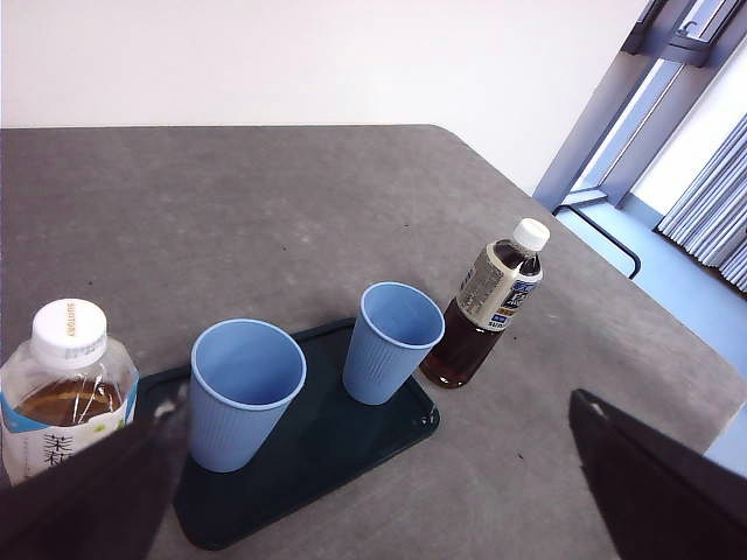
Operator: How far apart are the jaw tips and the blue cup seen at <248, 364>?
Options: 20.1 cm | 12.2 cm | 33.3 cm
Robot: 33.3 cm
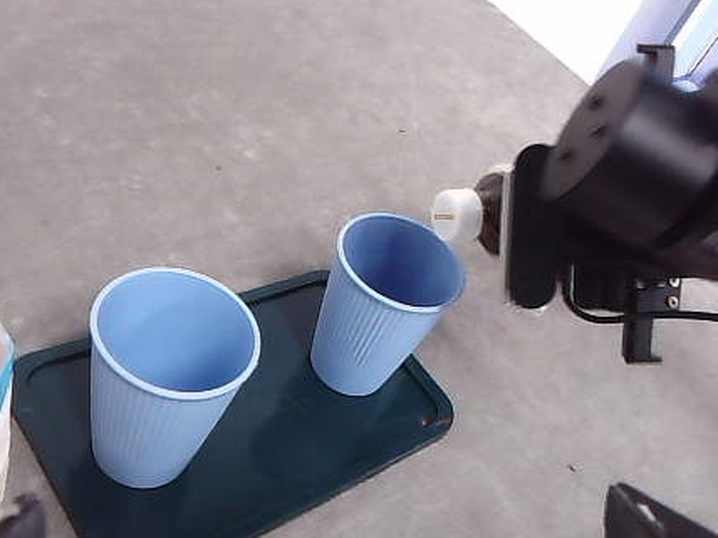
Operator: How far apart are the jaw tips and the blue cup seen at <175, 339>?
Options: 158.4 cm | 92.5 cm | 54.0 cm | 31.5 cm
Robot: 31.5 cm
